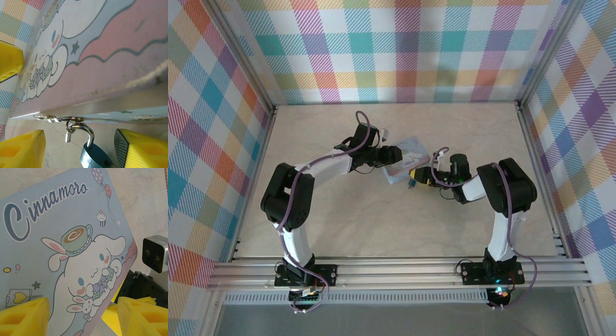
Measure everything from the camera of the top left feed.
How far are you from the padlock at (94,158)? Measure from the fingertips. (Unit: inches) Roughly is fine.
1

